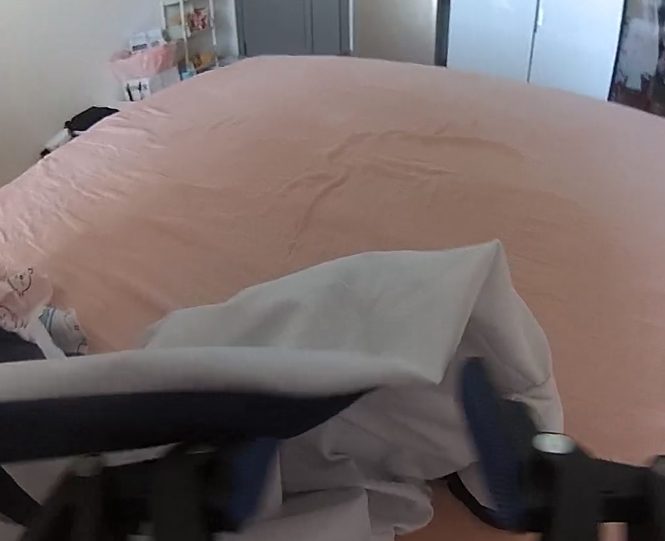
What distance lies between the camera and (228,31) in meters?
2.32

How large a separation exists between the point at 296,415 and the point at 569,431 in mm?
232

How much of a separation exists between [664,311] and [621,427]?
0.509 feet

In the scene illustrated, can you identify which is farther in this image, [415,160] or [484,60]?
[484,60]

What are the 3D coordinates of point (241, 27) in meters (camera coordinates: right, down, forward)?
(-0.682, -1.673, 2.386)

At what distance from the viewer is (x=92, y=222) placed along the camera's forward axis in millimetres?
470

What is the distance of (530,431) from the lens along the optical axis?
0.07 metres

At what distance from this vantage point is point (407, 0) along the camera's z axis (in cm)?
152.9

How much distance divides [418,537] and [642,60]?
1928mm

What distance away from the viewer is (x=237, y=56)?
247.2 centimetres

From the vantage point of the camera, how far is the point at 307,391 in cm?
8.5

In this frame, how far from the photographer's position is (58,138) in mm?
1514

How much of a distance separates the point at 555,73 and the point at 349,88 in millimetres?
1167

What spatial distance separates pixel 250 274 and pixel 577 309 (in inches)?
11.83

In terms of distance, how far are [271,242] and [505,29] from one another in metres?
1.60

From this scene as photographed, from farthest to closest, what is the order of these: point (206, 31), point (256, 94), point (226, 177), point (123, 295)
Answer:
point (206, 31) > point (256, 94) > point (226, 177) > point (123, 295)

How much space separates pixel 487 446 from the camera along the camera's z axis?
77mm

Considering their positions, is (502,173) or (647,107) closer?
(502,173)

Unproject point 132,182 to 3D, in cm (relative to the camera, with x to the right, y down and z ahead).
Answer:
(-30.7, -13.0, 54.6)

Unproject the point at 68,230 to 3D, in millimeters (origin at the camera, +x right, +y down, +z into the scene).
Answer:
(-362, -51, 458)

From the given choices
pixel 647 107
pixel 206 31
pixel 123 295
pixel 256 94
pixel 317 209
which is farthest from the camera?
pixel 206 31

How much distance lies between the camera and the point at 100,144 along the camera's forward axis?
686 millimetres

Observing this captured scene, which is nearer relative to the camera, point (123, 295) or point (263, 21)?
point (123, 295)
